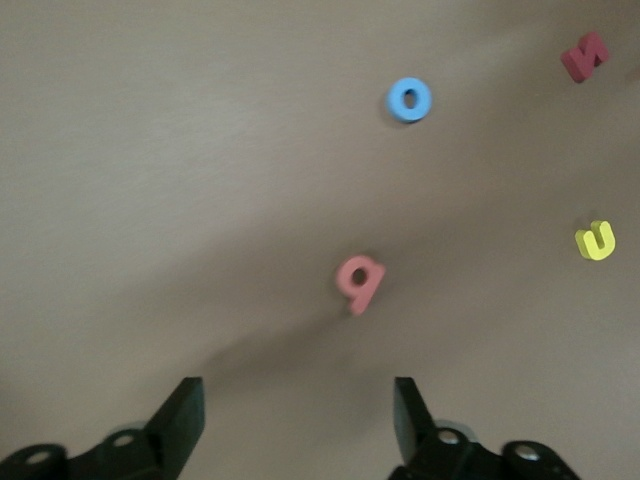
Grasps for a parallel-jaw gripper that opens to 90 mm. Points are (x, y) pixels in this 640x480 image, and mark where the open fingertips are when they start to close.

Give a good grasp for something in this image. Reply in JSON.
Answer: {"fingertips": [[385, 66], [425, 136]]}

